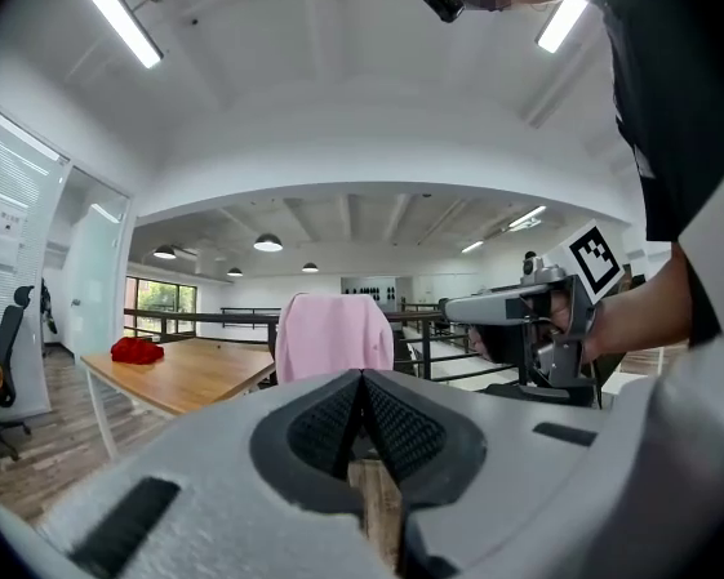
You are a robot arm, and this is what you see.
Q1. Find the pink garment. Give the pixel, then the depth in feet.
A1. column 332, row 338, 2.1 ft

